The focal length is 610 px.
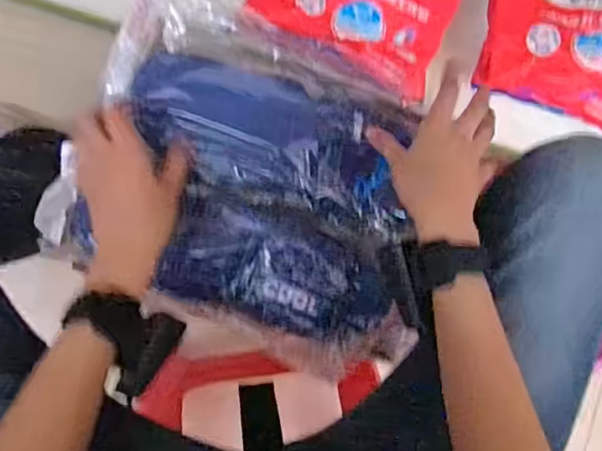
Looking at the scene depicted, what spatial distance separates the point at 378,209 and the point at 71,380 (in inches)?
11.42

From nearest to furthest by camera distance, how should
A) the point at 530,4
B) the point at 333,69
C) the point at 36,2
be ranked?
1. the point at 333,69
2. the point at 530,4
3. the point at 36,2

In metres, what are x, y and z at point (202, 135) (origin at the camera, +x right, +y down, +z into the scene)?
(-0.084, -0.078, 0.540)

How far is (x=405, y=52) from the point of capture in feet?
2.50

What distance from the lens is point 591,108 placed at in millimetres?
769

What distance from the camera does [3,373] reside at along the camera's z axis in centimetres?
48.1

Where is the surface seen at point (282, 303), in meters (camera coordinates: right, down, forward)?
(-0.015, 0.071, 0.549)

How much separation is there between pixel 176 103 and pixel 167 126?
2.2 centimetres

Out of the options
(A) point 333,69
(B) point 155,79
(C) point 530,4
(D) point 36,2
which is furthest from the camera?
(D) point 36,2

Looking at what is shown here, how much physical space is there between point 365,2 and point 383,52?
0.06 metres

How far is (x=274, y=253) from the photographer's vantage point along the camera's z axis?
1.811ft

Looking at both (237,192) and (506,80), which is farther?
(506,80)

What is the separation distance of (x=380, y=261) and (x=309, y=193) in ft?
0.30

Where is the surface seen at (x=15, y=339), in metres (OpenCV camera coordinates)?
(-0.220, 0.089, 0.492)

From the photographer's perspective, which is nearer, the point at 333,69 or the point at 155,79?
the point at 155,79

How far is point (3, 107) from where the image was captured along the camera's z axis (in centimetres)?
95.4

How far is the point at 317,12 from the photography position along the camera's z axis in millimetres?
732

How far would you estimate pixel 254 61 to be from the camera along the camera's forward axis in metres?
0.60

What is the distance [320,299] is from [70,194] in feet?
0.80

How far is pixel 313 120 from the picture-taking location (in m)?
0.54

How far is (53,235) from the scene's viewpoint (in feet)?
1.83

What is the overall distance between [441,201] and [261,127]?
186 millimetres

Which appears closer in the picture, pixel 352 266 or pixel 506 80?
pixel 352 266
